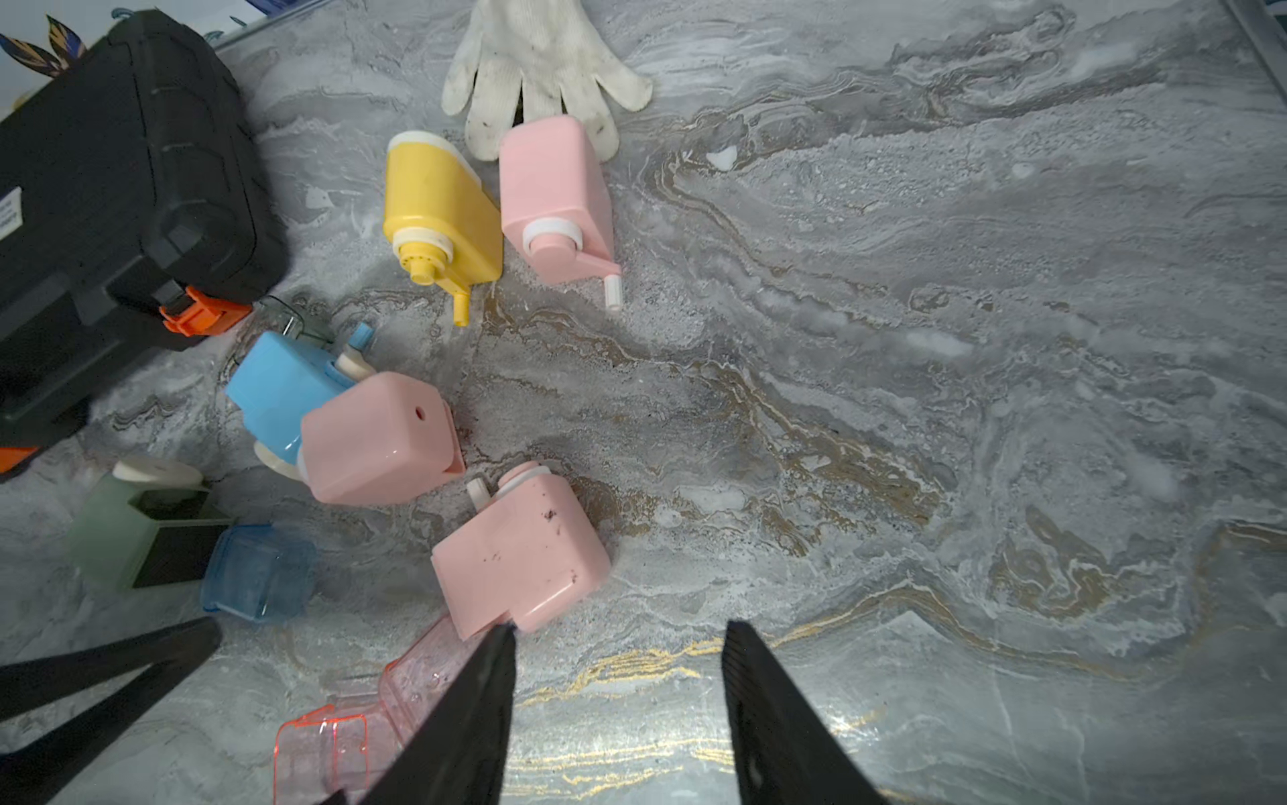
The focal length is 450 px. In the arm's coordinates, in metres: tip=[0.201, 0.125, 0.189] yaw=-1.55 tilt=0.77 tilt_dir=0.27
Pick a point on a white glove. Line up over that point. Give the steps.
White glove: at (543, 64)
Where the gripper would land: (697, 576)
Error right in the image ≈ -0.102 m
Error up in the image ≈ 0.345 m
Image right, in the arm's axes = (cos(yaw), sin(yaw)) = (cos(-1.55), sin(-1.55)) = (0.021, -1.000)
Image up, in the arm's axes = (-sin(yaw), cos(yaw)) = (1.000, 0.021)
Move = error right · image right + error up · image up = -0.102 · (0.021, -1.000) + 0.345 · (1.000, 0.021) = (0.343, 0.109) m
Goal = tip + move = (0.201, 0.125) + (0.343, 0.109) = (0.544, 0.234) m
Distance to move = √(0.343² + 0.109²) = 0.360 m
Lined up before the move (within 0.02 m)? 0.360 ≥ 0.02, so no
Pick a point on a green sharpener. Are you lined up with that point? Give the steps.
Green sharpener: at (132, 538)
Where the gripper would land: (697, 576)
Error right in the image ≈ -0.366 m
Error up in the image ≈ 0.016 m
Image right, in the arm's axes = (cos(yaw), sin(yaw)) = (cos(-1.55), sin(-1.55)) = (0.021, -1.000)
Image up, in the arm's axes = (-sin(yaw), cos(yaw)) = (1.000, 0.021)
Move = error right · image right + error up · image up = -0.366 · (0.021, -1.000) + 0.016 · (1.000, 0.021) = (0.008, 0.366) m
Goal = tip + move = (0.201, 0.125) + (0.008, 0.366) = (0.209, 0.491) m
Distance to move = √(0.008² + 0.366²) = 0.366 m
Lined up (within 0.02 m)? 0.366 ≥ 0.02, so no
